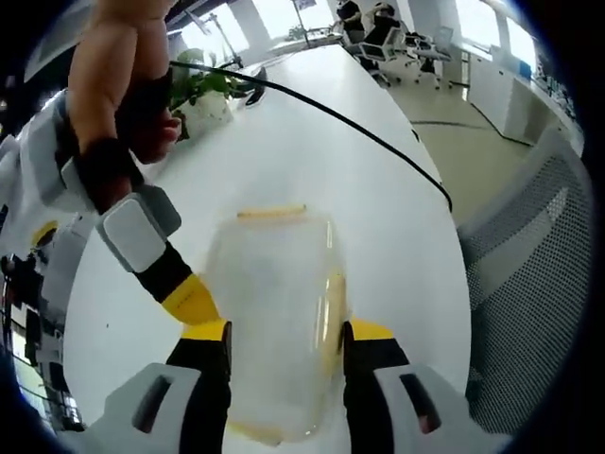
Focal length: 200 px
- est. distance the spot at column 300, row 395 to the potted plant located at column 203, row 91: 0.66 meters
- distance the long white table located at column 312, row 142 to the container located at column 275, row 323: 0.29 meters
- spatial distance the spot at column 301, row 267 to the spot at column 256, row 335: 0.09 meters
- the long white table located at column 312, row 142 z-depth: 0.32 meters
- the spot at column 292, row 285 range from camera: 0.20 meters
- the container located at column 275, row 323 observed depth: 0.19 meters
